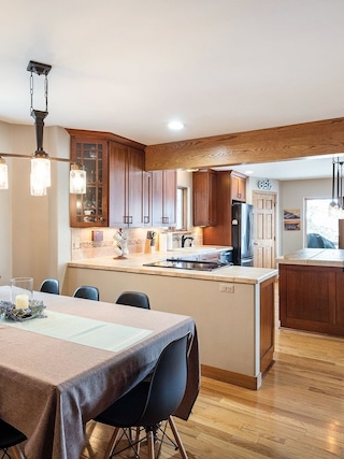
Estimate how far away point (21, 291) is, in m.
2.12
